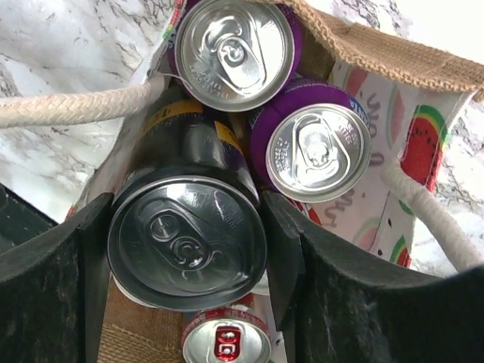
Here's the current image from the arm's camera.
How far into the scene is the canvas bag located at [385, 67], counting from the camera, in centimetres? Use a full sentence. Looking through the camera, the canvas bag located at [385, 67] is about 13.1 cm away.
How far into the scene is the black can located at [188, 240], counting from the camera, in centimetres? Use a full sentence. Looking through the camera, the black can located at [188, 240] is about 11.5 cm away.
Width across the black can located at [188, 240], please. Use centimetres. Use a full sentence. The black can located at [188, 240] has a width of 4.5 cm.
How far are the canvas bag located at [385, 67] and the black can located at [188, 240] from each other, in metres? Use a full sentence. The black can located at [188, 240] lies at a distance from the canvas bag located at [385, 67] of about 0.092 m.
